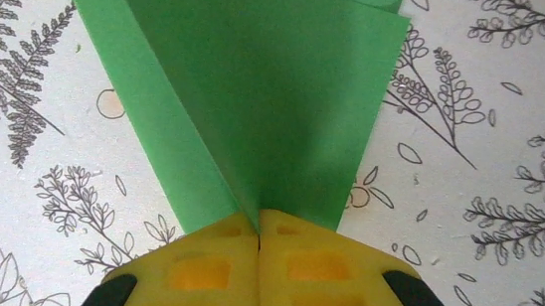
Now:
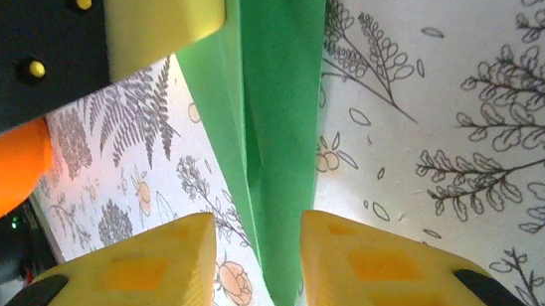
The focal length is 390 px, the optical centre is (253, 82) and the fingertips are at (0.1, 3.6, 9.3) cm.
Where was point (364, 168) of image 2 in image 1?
[402, 208]
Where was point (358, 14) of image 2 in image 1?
[435, 47]
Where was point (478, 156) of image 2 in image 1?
[530, 206]
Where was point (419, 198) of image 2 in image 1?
[460, 242]
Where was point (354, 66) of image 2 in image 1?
[416, 99]
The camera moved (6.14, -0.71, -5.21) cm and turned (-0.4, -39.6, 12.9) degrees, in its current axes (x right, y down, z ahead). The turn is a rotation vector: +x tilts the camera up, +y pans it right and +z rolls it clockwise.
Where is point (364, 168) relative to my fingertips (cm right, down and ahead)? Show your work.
Match in image 1: (402, 208)
Lens distortion: small
With the camera's turn undone = (402, 208) rotated by (0.4, 39.6, -12.9) degrees = (1009, 202)
Disparity in x = 1009 - 364 = 645 px
Pixels from centre = 1009 - 253 = 756 px
Depth = (focal length * move right - pixels from centre * move ahead) / disparity = (390 * 6.14 - 756 * (-5.21)) / 645 = (2394.6 - (-3938.76)) / 645 = 6333.36 / 645 = 9.8 cm
Right of the camera = (x - centre x) * depth / focal length = (364 - 253) * 9.8 / 390 = 2.8 cm
Down from the camera = (y - centre y) * depth / focal length = (168 - 82) * 9.8 / 390 = 2.2 cm
Offset = (right, down, depth) - fingertips = (2.8, 2.2, 9.8) - (0.1, 3.6, 9.3) = (2.7, -1.4, 0.5) cm
Is that point where the fingertips would close? maybe
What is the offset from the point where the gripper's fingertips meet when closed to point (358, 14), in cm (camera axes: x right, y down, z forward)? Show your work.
Match in image 1: (435, 47)
Lens distortion: small
With the camera's turn undone = (435, 47) rotated by (0.4, 39.6, -12.9) degrees = (1030, -131)
Disparity in x = 1030 - 358 = 672 px
Pixels from centre = 1030 - 253 = 777 px
Depth = (focal length * move right - pixels from centre * move ahead) / disparity = (390 * 6.14 - 777 * (-5.21)) / 672 = (2394.6 - (-4048.17)) / 672 = 6442.77 / 672 = 9.6 cm
Right of the camera = (x - centre x) * depth / focal length = (358 - 253) * 9.6 / 390 = 2.6 cm
Down from the camera = (y - centre y) * depth / focal length = (14 - 82) * 9.6 / 390 = -1.7 cm
Offset = (right, down, depth) - fingertips = (2.6, -1.7, 9.6) - (0.1, 3.6, 9.3) = (2.5, -5.3, 0.3) cm
Is that point where the fingertips would close? no
